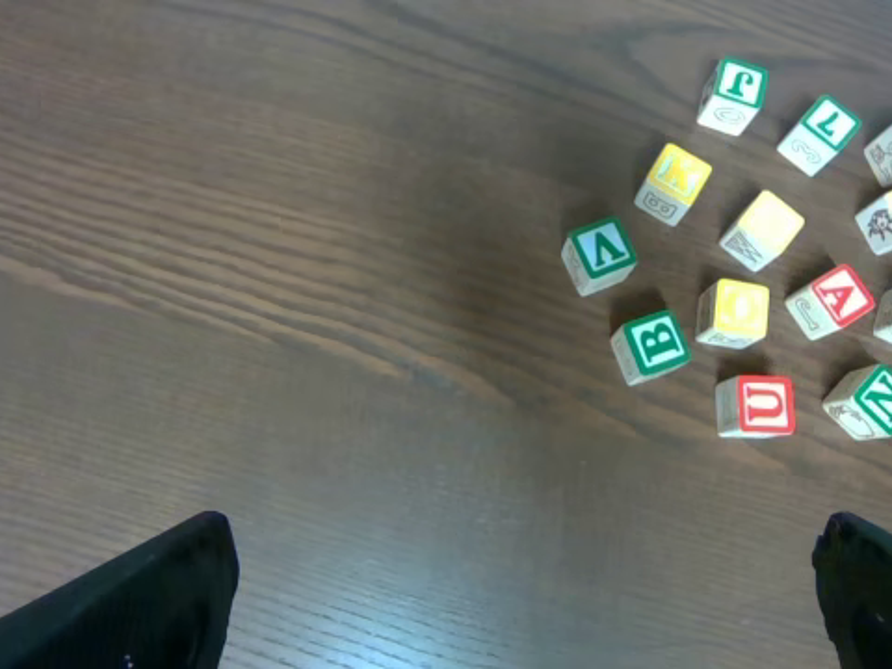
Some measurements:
**Question:** Scanning the gripper left-to-right across the camera view, does it line up with the yellow block at <679, 173> before or after crossing where it is now?
**Answer:** after

**Question:** After a left-right flip of the image, is the yellow block at <679, 173> to the left or right of the cube at <820, 136>?
**Answer:** right

